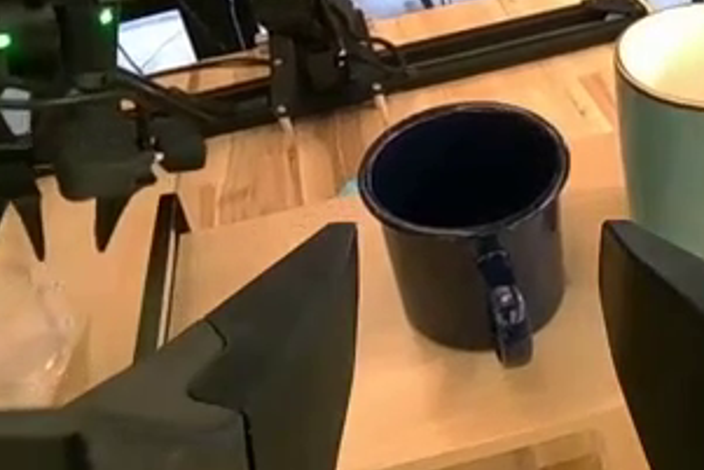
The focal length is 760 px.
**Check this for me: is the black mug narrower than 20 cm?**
Yes.

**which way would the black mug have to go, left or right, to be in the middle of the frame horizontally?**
left

